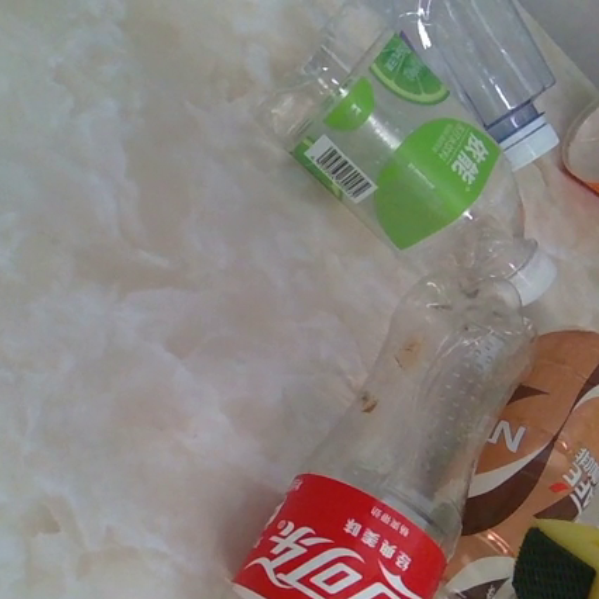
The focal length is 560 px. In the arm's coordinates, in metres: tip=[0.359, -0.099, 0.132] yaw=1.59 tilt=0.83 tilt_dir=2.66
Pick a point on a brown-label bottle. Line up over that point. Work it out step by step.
Brown-label bottle: at (564, 436)
Spot straight below the gripper: (86, 511)
Error right in the picture ≈ 0.181 m
Error up in the picture ≈ 0.029 m
Picture right, in the arm's axes = (cos(yaw), sin(yaw)) = (cos(1.59), sin(1.59)) = (-0.019, 1.000)
Picture up, in the arm's axes = (-sin(yaw), cos(yaw)) = (-1.000, -0.019)
Move = error right × picture right + error up × picture up = 0.181 × (-0.019, 1.000) + 0.029 × (-1.000, -0.019) = (-0.032, 0.180) m
Goal = tip + move = (0.359, -0.099) + (-0.032, 0.180) = (0.327, 0.081) m
Length of the move = √((-0.032)² + 0.180²) = 0.183 m
Lined up already (within 0.02 m)? 0.183 ≥ 0.02, so no
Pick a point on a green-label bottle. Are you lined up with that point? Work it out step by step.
Green-label bottle: at (416, 155)
Spot straight below the gripper: (86, 511)
Error right in the picture ≈ 0.114 m
Error up in the picture ≈ 0.143 m
Picture right, in the arm's axes = (cos(yaw), sin(yaw)) = (cos(1.59), sin(1.59)) = (-0.019, 1.000)
Picture up, in the arm's axes = (-sin(yaw), cos(yaw)) = (-1.000, -0.019)
Move = error right × picture right + error up × picture up = 0.114 × (-0.019, 1.000) + 0.143 × (-1.000, -0.019) = (-0.145, 0.111) m
Goal = tip + move = (0.359, -0.099) + (-0.145, 0.111) = (0.214, 0.012) m
Length of the move = √((-0.145)² + 0.111²) = 0.183 m
Lined up (within 0.02 m)? 0.183 ≥ 0.02, so no
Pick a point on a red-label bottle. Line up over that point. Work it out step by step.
Red-label bottle: at (360, 556)
Spot straight below the gripper: (86, 511)
Error right in the picture ≈ 0.072 m
Error up in the picture ≈ -0.012 m
Picture right, in the arm's axes = (cos(yaw), sin(yaw)) = (cos(1.59), sin(1.59)) = (-0.019, 1.000)
Picture up, in the arm's axes = (-sin(yaw), cos(yaw)) = (-1.000, -0.019)
Move = error right × picture right + error up × picture up = 0.072 × (-0.019, 1.000) + (-0.012) × (-1.000, -0.019) = (0.011, 0.072) m
Goal = tip + move = (0.359, -0.099) + (0.011, 0.072) = (0.370, -0.027) m
Length of the move = √(0.011² + 0.072²) = 0.073 m
Lined up already (within 0.02 m)? 0.073 ≥ 0.02, so no
